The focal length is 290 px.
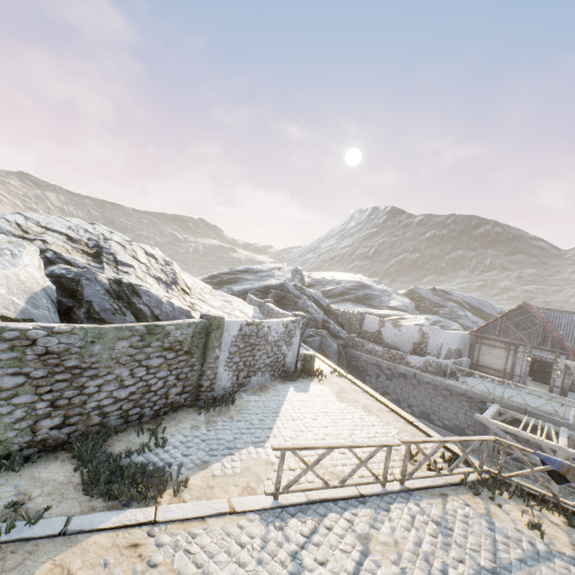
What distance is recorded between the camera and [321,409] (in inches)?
451

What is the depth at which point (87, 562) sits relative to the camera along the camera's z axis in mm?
4500

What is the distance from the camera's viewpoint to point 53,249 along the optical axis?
12.7 meters

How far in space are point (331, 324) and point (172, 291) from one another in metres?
13.9

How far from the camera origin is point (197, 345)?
977cm

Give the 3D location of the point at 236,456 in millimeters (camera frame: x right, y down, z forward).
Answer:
(-1351, 4508, 7652)

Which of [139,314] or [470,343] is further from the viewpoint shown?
[470,343]

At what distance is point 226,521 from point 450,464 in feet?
21.8

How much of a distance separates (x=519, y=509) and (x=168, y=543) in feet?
27.7

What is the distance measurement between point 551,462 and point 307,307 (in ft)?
58.7

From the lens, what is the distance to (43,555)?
14.8 feet

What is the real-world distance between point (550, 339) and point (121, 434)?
25328mm

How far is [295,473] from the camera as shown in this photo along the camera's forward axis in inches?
289

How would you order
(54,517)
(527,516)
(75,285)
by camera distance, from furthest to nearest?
1. (75,285)
2. (527,516)
3. (54,517)

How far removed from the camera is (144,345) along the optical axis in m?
8.27

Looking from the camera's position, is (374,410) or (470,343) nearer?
(374,410)

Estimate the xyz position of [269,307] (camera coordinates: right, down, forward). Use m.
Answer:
(-1.19, 1.37, 19.48)

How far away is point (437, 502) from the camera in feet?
23.4

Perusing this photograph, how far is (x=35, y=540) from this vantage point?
15.5 ft

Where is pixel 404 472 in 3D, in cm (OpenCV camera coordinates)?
(305, 481, 748)

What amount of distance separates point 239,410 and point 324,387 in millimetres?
5115

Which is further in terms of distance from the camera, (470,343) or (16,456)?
(470,343)

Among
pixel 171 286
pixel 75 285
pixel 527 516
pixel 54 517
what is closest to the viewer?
pixel 54 517
